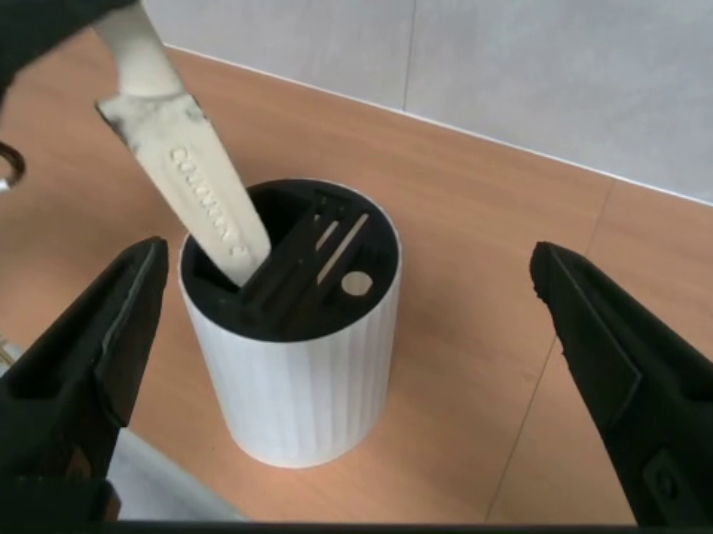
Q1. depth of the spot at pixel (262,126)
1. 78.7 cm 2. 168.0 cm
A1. 1. 78.7 cm

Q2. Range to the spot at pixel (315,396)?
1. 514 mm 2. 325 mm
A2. 2. 325 mm

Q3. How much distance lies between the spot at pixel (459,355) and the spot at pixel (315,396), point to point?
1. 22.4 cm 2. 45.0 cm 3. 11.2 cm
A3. 1. 22.4 cm

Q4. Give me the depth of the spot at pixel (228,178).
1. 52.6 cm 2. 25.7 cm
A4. 2. 25.7 cm

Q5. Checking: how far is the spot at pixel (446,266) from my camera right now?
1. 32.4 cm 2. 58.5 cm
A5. 2. 58.5 cm

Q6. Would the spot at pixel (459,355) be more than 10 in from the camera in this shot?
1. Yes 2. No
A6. 1. Yes

